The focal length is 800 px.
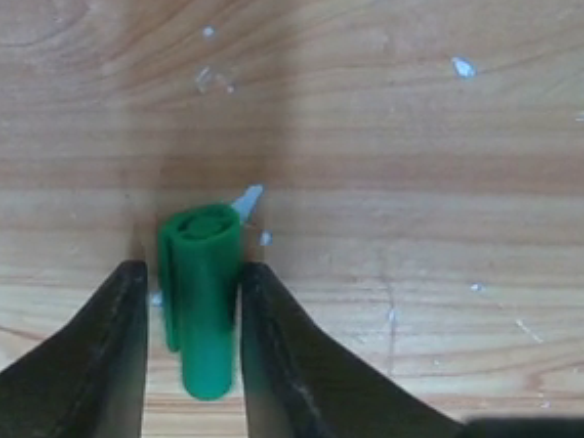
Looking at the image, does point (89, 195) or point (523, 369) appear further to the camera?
point (523, 369)

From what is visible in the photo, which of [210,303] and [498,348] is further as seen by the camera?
[498,348]

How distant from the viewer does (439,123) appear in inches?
5.27

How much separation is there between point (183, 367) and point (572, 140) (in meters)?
0.083

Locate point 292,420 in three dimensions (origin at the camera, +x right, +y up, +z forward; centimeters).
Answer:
(0.0, -2.0, 8.2)

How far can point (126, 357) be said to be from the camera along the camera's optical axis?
0.123m

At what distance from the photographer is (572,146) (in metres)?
0.138

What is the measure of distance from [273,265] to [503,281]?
0.043 m

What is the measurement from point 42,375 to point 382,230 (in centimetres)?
7.4

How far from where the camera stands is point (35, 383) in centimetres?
8.9

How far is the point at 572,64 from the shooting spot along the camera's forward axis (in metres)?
0.129

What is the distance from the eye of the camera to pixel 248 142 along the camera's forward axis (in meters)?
0.134

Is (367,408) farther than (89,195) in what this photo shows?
No

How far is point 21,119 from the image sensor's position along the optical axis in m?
0.128

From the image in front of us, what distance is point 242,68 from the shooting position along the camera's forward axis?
0.126 metres

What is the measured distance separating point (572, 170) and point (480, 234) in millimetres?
19

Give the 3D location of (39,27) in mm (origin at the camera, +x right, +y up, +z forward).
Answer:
(-39, 30, 119)
